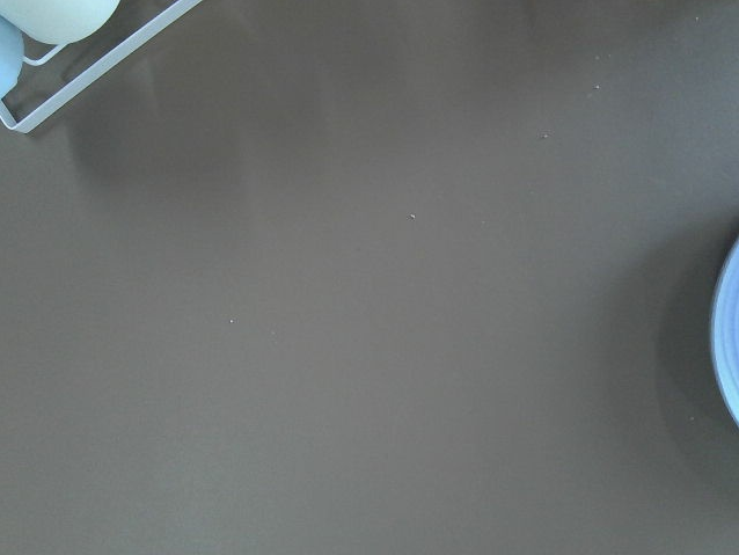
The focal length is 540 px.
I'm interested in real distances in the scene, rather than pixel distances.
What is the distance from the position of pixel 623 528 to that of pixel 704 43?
0.33 meters

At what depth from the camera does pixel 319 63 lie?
0.37 meters

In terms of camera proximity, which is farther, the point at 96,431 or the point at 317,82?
the point at 96,431

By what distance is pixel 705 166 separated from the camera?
35.5 cm

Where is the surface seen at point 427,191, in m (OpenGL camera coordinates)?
(0.040, 0.059, -0.368)

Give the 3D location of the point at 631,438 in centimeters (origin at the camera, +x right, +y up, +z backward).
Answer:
(18.1, -11.1, -37.0)

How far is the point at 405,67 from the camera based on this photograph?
1.193 feet

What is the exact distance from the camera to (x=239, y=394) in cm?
38.6

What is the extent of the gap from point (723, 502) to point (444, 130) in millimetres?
321

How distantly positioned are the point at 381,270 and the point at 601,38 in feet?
0.69

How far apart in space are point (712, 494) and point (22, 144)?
0.54 meters

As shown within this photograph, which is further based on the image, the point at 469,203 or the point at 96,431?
the point at 96,431

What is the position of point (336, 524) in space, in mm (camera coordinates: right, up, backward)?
(-24, -178, -388)

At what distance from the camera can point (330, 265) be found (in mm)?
376

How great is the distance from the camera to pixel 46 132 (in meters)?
0.38

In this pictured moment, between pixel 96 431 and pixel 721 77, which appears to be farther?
pixel 96 431

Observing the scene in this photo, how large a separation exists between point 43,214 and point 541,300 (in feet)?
1.17

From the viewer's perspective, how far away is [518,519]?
0.38 m

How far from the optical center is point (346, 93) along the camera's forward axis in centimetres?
36.7

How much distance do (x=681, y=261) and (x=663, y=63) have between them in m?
0.13

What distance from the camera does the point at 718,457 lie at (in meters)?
0.37
